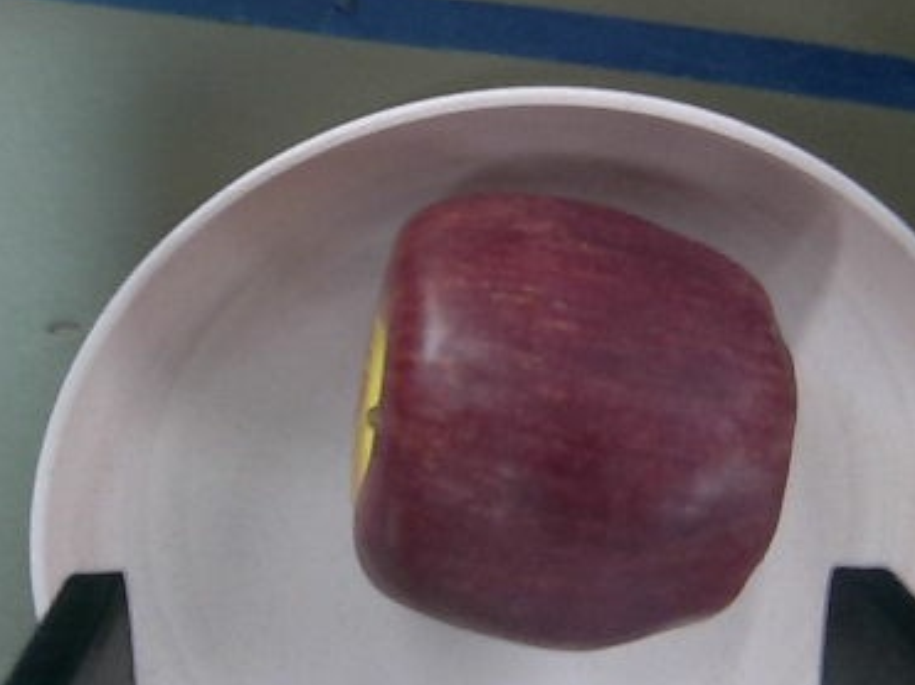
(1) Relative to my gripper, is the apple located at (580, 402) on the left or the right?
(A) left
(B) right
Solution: B
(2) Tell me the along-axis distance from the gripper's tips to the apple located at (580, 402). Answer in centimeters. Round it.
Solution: 1 centimetre
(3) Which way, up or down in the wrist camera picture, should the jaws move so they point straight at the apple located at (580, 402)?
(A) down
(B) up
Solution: B
